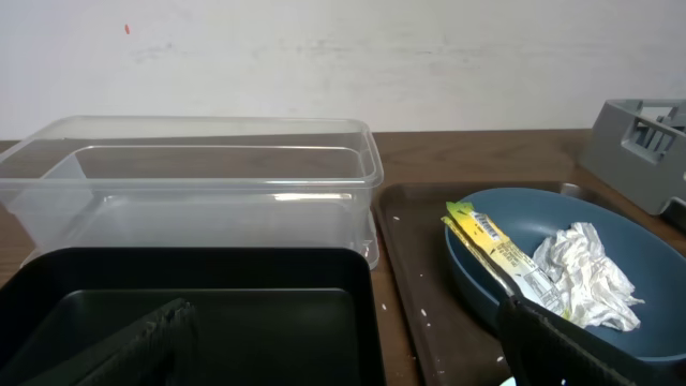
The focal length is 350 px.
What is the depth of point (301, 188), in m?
0.28
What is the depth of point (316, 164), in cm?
40.8
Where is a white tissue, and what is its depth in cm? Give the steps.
Location: (592, 282)
Opposite edges: (556, 233), (618, 328)
Span in the image = √((618 - 556)² + (328 - 233)²) = 113 px
True span ≈ 9.4 cm
Depth = focal length · true span / span in the image = 350 · 9.4 / 113 = 29.1 cm
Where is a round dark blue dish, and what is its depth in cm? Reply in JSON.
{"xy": [532, 212], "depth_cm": 37.5}
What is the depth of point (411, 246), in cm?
36.6
